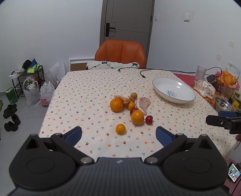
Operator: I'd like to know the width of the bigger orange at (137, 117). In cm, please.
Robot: Maybe 3.4 cm.
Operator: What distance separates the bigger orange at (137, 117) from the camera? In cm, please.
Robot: Estimated at 28.7 cm.
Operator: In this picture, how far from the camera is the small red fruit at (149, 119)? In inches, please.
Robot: The small red fruit at (149, 119) sits about 11.8 in away.
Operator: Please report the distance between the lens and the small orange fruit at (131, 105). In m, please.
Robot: About 0.345 m from the camera.
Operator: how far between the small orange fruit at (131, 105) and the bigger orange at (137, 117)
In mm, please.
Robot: About 66 mm.
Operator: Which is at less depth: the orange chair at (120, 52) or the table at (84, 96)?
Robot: The table is closest.
